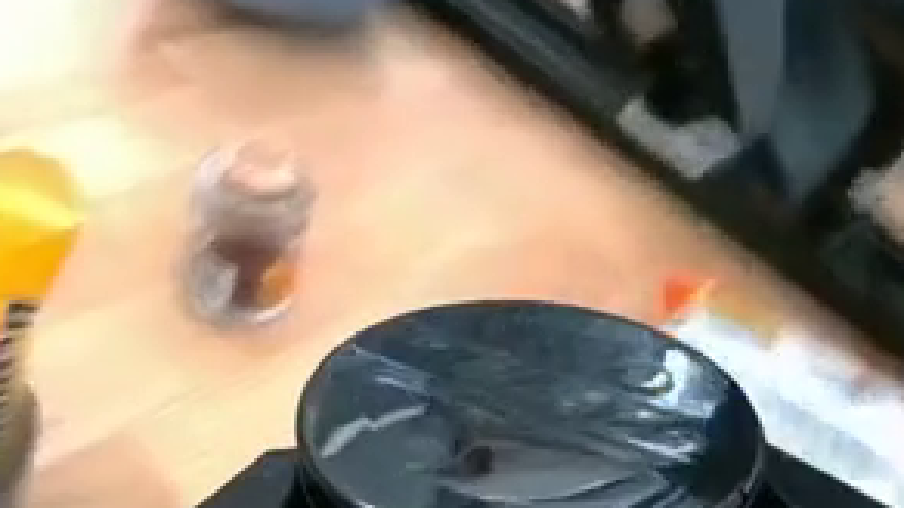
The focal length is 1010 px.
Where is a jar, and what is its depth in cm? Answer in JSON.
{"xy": [252, 184], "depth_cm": 32.1}
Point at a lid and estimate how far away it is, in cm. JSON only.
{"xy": [524, 438], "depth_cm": 9.3}
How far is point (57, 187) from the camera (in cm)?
18.2
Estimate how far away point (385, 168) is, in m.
0.44
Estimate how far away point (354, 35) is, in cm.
51.5
